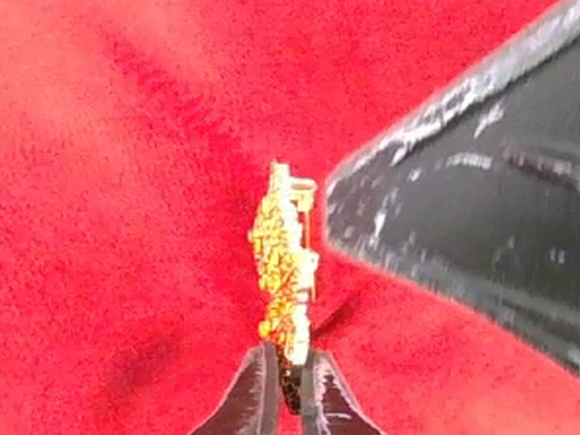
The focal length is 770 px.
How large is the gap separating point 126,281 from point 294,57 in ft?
0.201

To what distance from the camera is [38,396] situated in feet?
0.540

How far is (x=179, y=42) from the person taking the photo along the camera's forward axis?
0.172 meters

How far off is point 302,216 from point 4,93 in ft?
0.247

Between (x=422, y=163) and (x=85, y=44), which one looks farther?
(x=85, y=44)

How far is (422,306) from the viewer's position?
0.534 ft

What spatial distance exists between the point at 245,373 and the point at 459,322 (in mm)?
55

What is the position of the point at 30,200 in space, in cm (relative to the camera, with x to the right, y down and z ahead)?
(-5.7, -0.3, 16.9)

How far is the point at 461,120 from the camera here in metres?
0.101

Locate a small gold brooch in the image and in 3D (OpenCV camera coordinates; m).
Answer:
(285, 271), at (-0.001, 0.010, 0.142)

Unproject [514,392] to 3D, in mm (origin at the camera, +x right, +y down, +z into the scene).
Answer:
(49, 38, 162)

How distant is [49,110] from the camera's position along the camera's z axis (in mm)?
171

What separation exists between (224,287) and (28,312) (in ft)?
0.142

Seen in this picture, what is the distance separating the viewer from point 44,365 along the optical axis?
165 mm

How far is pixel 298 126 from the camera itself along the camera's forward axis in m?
0.170

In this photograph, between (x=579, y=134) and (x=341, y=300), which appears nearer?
(x=579, y=134)

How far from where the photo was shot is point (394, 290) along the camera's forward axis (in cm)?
16.2
